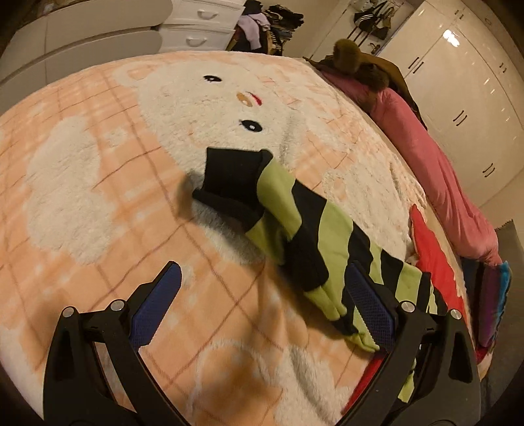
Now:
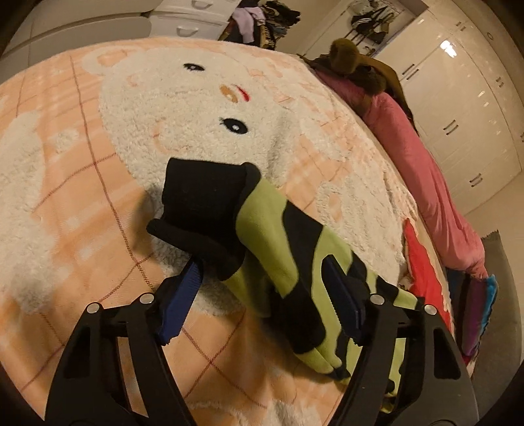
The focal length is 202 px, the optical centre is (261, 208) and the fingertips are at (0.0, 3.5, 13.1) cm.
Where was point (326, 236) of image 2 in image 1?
[330, 208]
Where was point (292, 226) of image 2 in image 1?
[301, 198]
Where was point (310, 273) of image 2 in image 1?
[317, 233]
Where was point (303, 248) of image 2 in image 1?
[310, 214]
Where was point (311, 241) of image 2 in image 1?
[317, 210]
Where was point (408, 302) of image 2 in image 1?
[413, 275]
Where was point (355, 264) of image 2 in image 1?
[357, 234]
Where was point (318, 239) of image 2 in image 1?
[323, 209]
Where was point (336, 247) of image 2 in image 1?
[339, 217]
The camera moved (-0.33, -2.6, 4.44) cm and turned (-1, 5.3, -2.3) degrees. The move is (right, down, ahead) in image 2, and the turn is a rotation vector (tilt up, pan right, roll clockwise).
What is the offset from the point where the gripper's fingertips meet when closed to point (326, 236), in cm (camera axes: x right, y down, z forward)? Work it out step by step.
Match in image 1: (330, 208)
Lens distortion: small
With the camera's turn undone = (330, 208) rotated by (1, -5.3, 2.3) degrees = (310, 207)
Parallax in y = 207 - 236 = -29 px
Pixels from centre = 207 - 208 = -1 px
Depth = (focal length * move down - pixels from centre * move ahead) / parallax = (202 * (-2.6) - (-1) * 4.44) / (-29) = (-525.2 - (-4.44)) / (-29) = -520.76 / (-29) = 18.0 cm
Right of the camera ≈ 6.0 cm
Down from the camera ≈ 2.6 cm
From the fingertips = (right, down, depth) - fingertips = (6.0, 2.6, 18.0) - (0.0, 3.5, 13.1) = (6.0, -0.9, 4.9) cm
Is that point where the fingertips would close? no
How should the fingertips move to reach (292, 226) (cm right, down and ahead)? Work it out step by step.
Match in image 1: (301, 198)
Lens distortion: small
With the camera's turn undone = (301, 198) rotated by (1, -5.3, 2.3) degrees = (282, 196)
Parallax in y = 196 - 226 = -30 px
Pixels from centre = 196 - 208 = -12 px
Depth = (focal length * move down - pixels from centre * move ahead) / parallax = (202 * (-2.6) - (-12) * 4.44) / (-30) = (-525.2 - (-53.28)) / (-30) = -471.92 / (-30) = 15.7 cm
Right of the camera = (x - centre x) * depth / focal length = (292 - 261) * 15.7 / 202 = 2.4 cm
Down from the camera = (y - centre y) * depth / focal length = (226 - 208) * 15.7 / 202 = 1.4 cm
From the fingertips = (right, down, depth) - fingertips = (2.4, 1.4, 15.7) - (0.0, 3.5, 13.1) = (2.4, -2.1, 2.6) cm
Is that point where the fingertips would close? no
